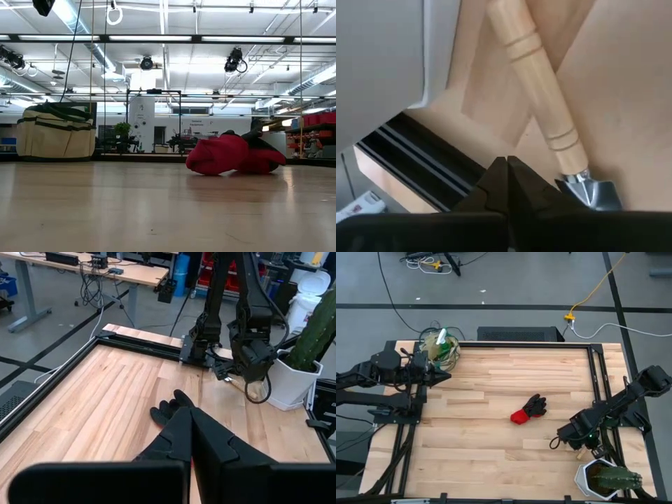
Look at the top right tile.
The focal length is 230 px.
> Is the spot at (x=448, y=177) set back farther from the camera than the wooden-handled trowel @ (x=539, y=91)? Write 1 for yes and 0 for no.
1
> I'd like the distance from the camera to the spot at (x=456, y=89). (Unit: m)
I'd say 0.146 metres.
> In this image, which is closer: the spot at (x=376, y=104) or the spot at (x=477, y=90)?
The spot at (x=376, y=104), by the look of it.
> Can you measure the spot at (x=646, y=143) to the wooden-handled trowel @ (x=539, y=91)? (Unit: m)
~0.055 metres
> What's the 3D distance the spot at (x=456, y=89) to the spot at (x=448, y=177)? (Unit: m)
The distance is about 0.071 metres.
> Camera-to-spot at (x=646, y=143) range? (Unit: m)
The depth is 0.109 metres.
